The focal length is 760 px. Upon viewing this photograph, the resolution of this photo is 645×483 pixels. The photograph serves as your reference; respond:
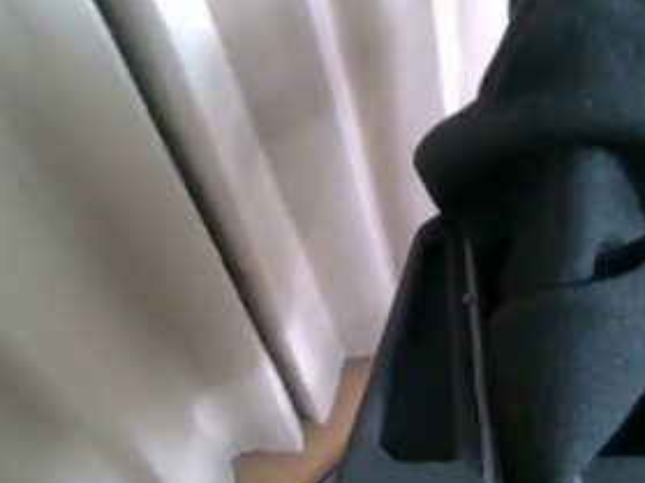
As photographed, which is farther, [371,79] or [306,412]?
[306,412]

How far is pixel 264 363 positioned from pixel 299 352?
69 mm

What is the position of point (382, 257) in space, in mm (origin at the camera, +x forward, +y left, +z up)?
(1201, -99, -26)

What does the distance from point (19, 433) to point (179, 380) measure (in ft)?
0.783

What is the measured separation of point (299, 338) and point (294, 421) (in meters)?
0.212

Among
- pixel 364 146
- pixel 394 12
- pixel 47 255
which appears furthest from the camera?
pixel 364 146

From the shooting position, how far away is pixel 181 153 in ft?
2.756

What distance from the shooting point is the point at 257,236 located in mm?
983

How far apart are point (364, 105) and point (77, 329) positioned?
0.496 metres

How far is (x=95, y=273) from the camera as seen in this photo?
0.931 metres

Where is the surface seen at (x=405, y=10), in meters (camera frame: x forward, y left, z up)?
(0.979, -0.110, 0.298)

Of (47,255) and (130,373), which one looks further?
(130,373)

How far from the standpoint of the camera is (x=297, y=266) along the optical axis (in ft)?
3.785

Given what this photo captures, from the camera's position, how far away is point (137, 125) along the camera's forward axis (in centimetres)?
78.0

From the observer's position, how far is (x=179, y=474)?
3.795 ft

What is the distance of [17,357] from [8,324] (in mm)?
63

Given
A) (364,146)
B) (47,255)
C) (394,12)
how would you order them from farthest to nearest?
(364,146) > (394,12) > (47,255)

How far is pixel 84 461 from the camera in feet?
3.689

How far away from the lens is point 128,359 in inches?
39.88

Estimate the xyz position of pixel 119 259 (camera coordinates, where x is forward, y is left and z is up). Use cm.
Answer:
(94.1, 23.5, -2.3)

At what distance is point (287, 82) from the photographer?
2.961 feet

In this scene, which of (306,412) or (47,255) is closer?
(47,255)

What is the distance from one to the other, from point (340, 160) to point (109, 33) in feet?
1.259
